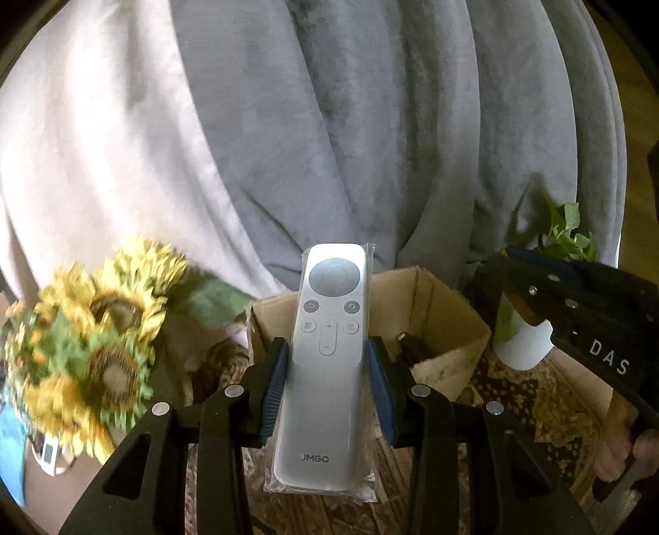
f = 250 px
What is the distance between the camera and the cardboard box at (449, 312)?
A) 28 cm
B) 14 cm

A

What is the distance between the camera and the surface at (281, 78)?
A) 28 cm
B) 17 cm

B

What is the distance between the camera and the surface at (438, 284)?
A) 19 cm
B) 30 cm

B

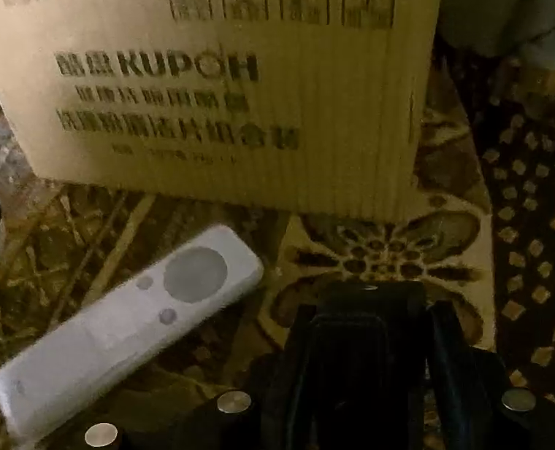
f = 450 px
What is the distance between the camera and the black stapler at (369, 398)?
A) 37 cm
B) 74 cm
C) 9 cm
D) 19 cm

C

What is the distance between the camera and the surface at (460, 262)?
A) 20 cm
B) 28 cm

A

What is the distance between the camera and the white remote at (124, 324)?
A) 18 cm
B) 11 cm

A

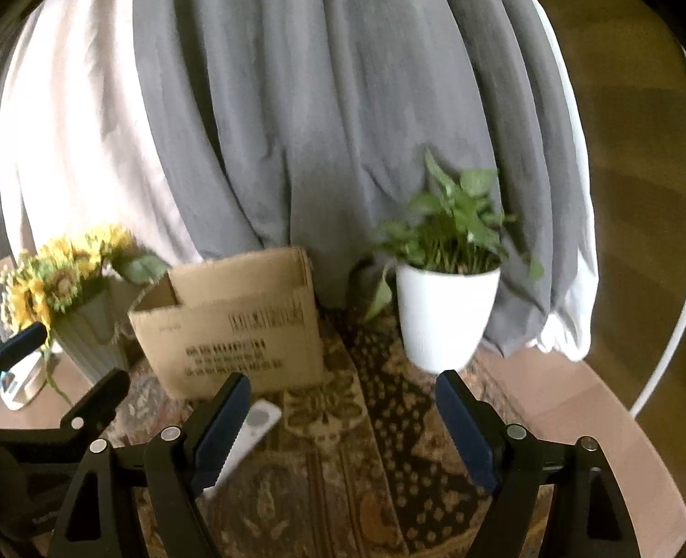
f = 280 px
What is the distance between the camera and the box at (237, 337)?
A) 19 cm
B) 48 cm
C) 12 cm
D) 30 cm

D

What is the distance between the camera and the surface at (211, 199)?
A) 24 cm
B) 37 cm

B

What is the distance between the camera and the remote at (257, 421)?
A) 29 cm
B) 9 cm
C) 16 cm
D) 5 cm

A

